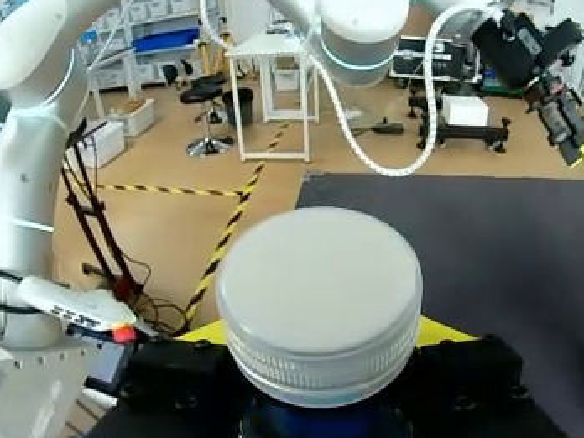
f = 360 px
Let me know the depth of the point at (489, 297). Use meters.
0.378 meters
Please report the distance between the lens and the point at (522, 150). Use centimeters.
220.3 centimeters
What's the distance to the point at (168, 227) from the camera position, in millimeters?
1776 millimeters
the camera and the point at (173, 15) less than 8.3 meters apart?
yes
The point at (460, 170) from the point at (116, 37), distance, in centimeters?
412.4 centimeters
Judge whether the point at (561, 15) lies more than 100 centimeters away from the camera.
yes
